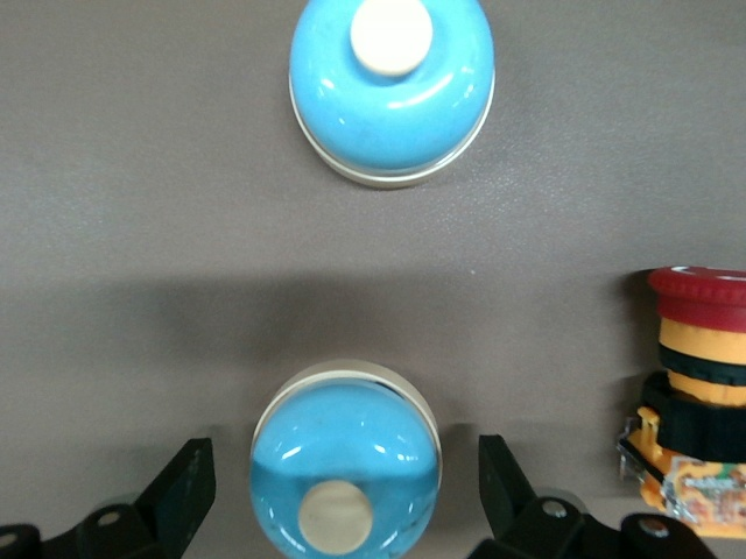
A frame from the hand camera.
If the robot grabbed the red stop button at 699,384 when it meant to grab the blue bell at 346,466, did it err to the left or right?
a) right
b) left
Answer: a)
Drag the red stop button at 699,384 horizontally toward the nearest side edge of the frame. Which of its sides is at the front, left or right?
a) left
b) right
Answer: b)
